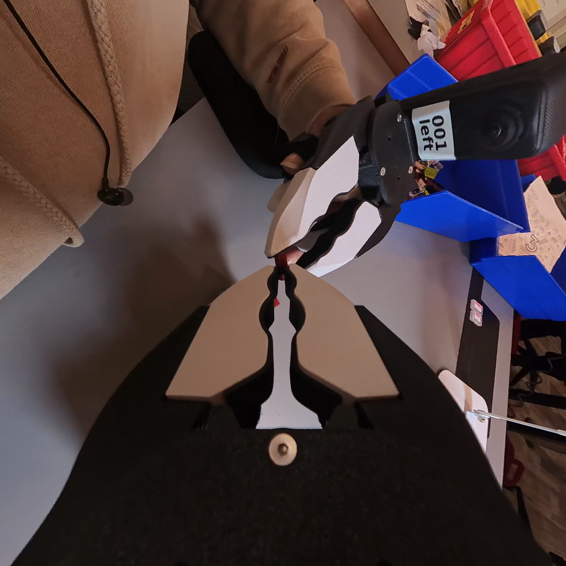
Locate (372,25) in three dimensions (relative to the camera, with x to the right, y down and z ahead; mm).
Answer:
(167, -479, 442)

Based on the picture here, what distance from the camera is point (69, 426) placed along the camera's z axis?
171 millimetres

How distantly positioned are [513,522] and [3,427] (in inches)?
10.10

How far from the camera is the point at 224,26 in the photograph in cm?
23.6

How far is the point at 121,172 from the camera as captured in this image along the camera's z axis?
16.9 cm

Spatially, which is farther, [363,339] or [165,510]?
[363,339]

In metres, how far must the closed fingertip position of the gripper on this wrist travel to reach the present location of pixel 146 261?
0.14

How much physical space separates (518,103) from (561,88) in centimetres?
1.4

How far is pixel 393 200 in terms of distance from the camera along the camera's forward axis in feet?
0.61

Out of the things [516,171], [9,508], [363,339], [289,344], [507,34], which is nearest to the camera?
[363,339]

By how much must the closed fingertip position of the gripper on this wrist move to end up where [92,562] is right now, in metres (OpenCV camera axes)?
(-0.029, 0.051, -0.108)

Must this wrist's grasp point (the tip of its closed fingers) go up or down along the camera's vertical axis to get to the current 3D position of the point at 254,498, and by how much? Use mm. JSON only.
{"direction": "down", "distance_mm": 47}

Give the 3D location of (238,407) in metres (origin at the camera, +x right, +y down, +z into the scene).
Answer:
(-0.013, 0.037, 0.070)

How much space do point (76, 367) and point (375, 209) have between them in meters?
0.25

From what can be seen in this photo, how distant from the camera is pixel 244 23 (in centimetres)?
22.1

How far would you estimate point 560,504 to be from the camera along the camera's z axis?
2218 millimetres

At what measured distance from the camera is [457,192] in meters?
0.52

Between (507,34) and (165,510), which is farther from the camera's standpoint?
(507,34)

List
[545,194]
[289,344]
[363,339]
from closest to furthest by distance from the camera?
1. [363,339]
2. [289,344]
3. [545,194]

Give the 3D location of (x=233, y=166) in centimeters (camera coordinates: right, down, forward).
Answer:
(-5.7, -13.2, 27.0)

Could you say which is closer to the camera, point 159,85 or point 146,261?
point 159,85

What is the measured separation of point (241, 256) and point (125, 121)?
0.14 meters

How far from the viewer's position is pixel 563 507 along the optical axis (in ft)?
7.34

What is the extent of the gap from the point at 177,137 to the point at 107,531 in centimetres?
29.0

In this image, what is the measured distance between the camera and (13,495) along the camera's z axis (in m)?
0.15

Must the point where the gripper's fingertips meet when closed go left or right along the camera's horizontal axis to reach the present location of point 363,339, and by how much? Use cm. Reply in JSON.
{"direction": "right", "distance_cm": 2.7}

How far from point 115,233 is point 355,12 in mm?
583
